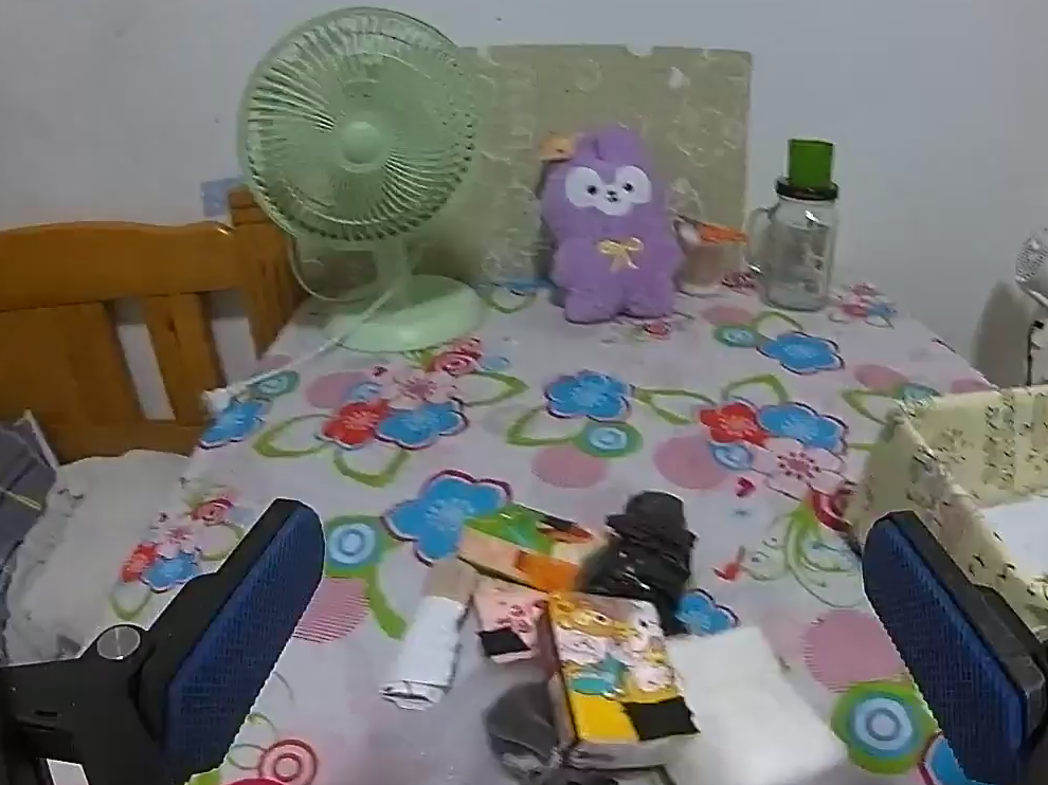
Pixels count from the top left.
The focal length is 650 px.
From the camera's view, would pushing the green desk fan on its left side make it slide toward the purple plush toy?
=> yes
To separate the yellow cartoon tissue pack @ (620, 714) from the green desk fan by inserting the gripper between them, on which side of the yellow cartoon tissue pack does it enter in the image, left or right?
=> left
Of the green desk fan and the yellow cartoon tissue pack, is the yellow cartoon tissue pack the one that isn't nearer the camera?
=> no
Which of the yellow cartoon tissue pack or the purple plush toy would leave more free room in a box after being packed?
=> the yellow cartoon tissue pack
